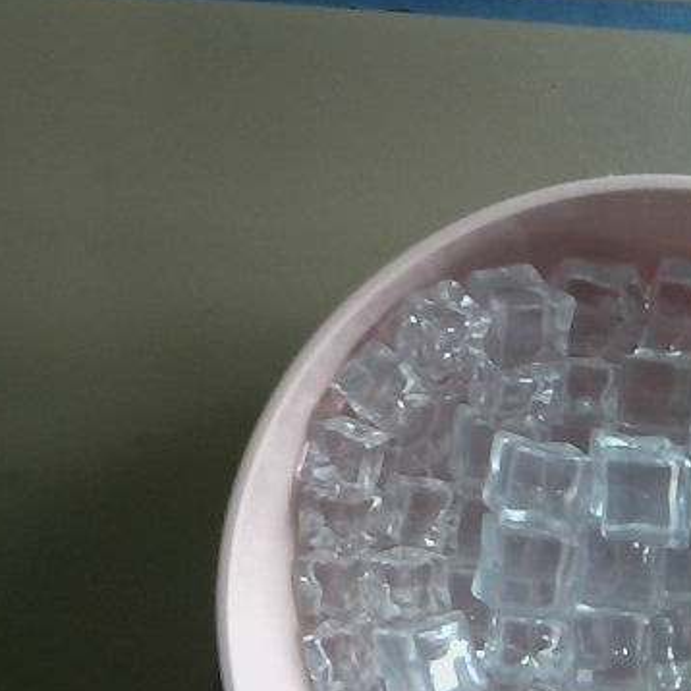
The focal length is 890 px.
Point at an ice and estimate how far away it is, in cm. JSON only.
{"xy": [639, 471], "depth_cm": 24.3}
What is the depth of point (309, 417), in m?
0.249
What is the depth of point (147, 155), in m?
0.304
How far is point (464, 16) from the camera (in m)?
0.300
